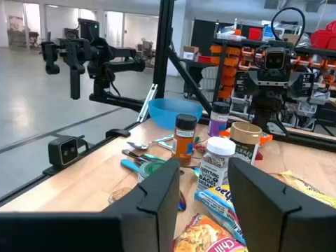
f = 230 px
Quick one: depth of point (73, 150)? Give it in mm. A rough figure will do. Answer in JSON.

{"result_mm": 444}

Check whether the distance from the camera to point (244, 134) exceeds 830 millimetres. Answer in JSON.

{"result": false}

The packet seen at (211, 234) and the white-lidded jar seen at (216, 164): which of them is farther from the lens? Answer in JSON.

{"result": "white-lidded jar"}

Camera distance of point (241, 204)? Give it in mm. A rough figure will do. Answer in JSON.

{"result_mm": 86}

What's the depth of point (164, 119) in this frame? Give it in mm. A rough figure will do. Answer in JSON.

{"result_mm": 660}

Would point (94, 160) be more than 700 millimetres from the camera in this shot? Answer in JSON.

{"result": false}

